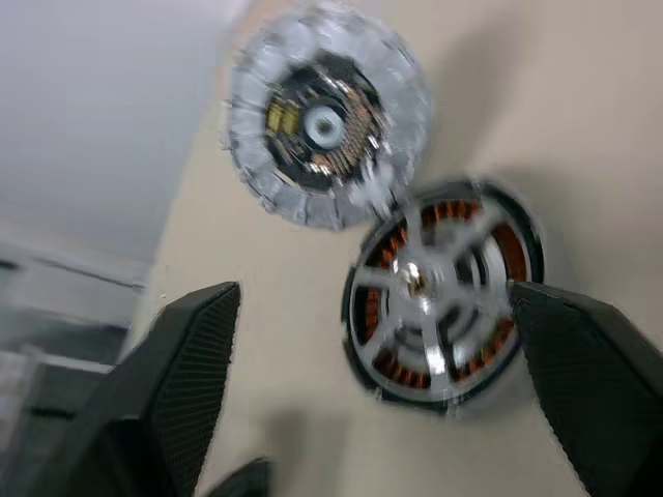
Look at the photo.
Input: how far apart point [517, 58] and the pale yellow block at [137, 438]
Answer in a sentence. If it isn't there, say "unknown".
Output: unknown
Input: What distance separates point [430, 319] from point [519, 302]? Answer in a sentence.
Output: In the real scene, point [430, 319] and point [519, 302] are separated by 55mm, point to point.
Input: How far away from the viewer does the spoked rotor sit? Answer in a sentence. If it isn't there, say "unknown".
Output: The image puts the spoked rotor at a depth of 163mm.
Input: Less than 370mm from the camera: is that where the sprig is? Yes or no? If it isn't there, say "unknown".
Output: unknown
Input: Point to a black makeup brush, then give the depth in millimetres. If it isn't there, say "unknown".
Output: unknown
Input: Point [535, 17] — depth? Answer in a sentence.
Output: The scene depth at point [535, 17] is 185mm.
